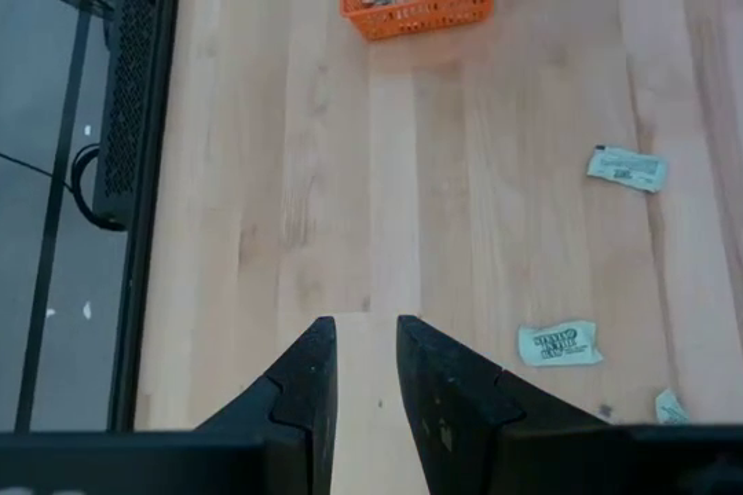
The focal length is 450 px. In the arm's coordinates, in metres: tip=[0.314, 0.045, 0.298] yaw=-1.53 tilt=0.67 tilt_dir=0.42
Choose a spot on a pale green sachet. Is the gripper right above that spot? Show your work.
Pale green sachet: pixel (555, 345)
Spot straight below the gripper: (431, 360)
Error right in the image ≈ 0.101 m
Error up in the image ≈ 0.011 m
Image right, in the arm's axes = (cos(yaw), sin(yaw)) = (cos(-1.53), sin(-1.53)) = (0.041, -0.999)
Image up, in the arm's axes = (-sin(yaw), cos(yaw)) = (0.999, 0.041)
Move = error right × image right + error up × image up = 0.101 × (0.041, -0.999) + 0.011 × (0.999, 0.041) = (0.015, -0.100) m
New position = tip + move = (0.314, 0.045) + (0.015, -0.100) = (0.329, -0.055) m
Distance to move = √(0.015² + (-0.100)²) = 0.101 m
Lined up (within 0.02 m)? 0.101 ≥ 0.02, so no
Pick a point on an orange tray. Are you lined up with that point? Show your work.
Orange tray: pixel (383, 25)
Spot straight below the gripper: (431, 360)
Error right in the image ≈ -0.025 m
Error up in the image ≈ 0.326 m
Image right, in the arm's axes = (cos(yaw), sin(yaw)) = (cos(-1.53), sin(-1.53)) = (0.041, -0.999)
Image up, in the arm's axes = (-sin(yaw), cos(yaw)) = (0.999, 0.041)
Move = error right × image right + error up × image up = -0.025 × (0.041, -0.999) + 0.326 × (0.999, 0.041) = (0.325, 0.038) m
New position = tip + move = (0.314, 0.045) + (0.325, 0.038) = (0.639, 0.083) m
Distance to move = √(0.325² + 0.038²) = 0.327 m
Lined up (within 0.02 m)? 0.327 ≥ 0.02, so no
